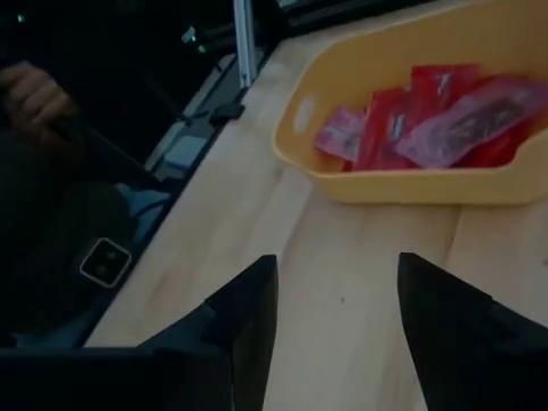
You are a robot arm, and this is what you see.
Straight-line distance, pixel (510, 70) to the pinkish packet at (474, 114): 0.058 m.
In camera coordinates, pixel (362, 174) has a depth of 0.262 m.
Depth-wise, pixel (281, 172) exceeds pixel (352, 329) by 0.144 m.
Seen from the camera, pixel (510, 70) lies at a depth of 0.282 m.
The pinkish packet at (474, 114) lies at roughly 0.267 m from the camera.
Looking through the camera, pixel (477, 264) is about 0.232 m away.
